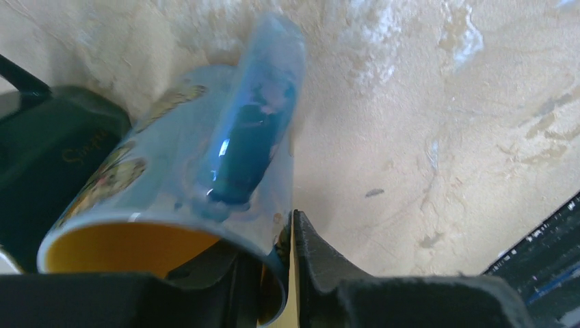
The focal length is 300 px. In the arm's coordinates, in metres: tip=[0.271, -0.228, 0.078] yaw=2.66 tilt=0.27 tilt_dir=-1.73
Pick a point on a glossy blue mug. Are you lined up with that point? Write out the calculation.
Glossy blue mug: pixel (171, 157)
Going straight down, the gripper lands at: (289, 153)
Gap right in the picture ≈ -0.030 m
Gap up in the picture ≈ 0.052 m
Picture right, in the arm's axes = (cos(yaw), sin(yaw)) = (cos(2.66), sin(2.66)) = (-0.886, 0.463)
Picture up, in the arm's axes = (-sin(yaw), cos(yaw)) = (-0.463, -0.886)
Move = gap right × picture right + gap up × picture up = -0.030 × (-0.886, 0.463) + 0.052 × (-0.463, -0.886) = (0.003, -0.060) m
Goal = tip + move = (0.271, -0.228) + (0.003, -0.060) = (0.274, -0.288) m
Length of the move = √(0.003² + (-0.060)²) = 0.060 m
Lined up (within 0.02 m)? 0.060 ≥ 0.02, so no
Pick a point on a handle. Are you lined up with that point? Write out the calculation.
Handle: pixel (254, 123)
Going straight down, the gripper lands at: (289, 153)
Gap right in the picture ≈ -0.001 m
Gap up in the picture ≈ 0.068 m
Picture right, in the arm's axes = (cos(yaw), sin(yaw)) = (cos(2.66), sin(2.66)) = (-0.886, 0.463)
Picture up, in the arm's axes = (-sin(yaw), cos(yaw)) = (-0.463, -0.886)
Move = gap right × picture right + gap up × picture up = -0.001 × (-0.886, 0.463) + 0.068 × (-0.463, -0.886) = (-0.031, -0.061) m
Goal = tip + move = (0.271, -0.228) + (-0.031, -0.061) = (0.240, -0.289) m
Length of the move = √((-0.031)² + (-0.061)²) = 0.068 m
Lined up (within 0.02 m)? 0.068 ≥ 0.02, so no
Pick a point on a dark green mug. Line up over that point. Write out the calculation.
Dark green mug: pixel (48, 157)
Going straight down, the gripper lands at: (289, 153)
Gap right in the picture ≈ -0.102 m
Gap up in the picture ≈ 0.034 m
Picture right, in the arm's axes = (cos(yaw), sin(yaw)) = (cos(2.66), sin(2.66)) = (-0.886, 0.463)
Picture up, in the arm's axes = (-sin(yaw), cos(yaw)) = (-0.463, -0.886)
Move = gap right × picture right + gap up × picture up = -0.102 × (-0.886, 0.463) + 0.034 × (-0.463, -0.886) = (0.075, -0.077) m
Goal = tip + move = (0.271, -0.228) + (0.075, -0.077) = (0.346, -0.305) m
Length of the move = √(0.075² + (-0.077)²) = 0.107 m
Already lined up (within 0.02 m)? 0.107 ≥ 0.02, so no
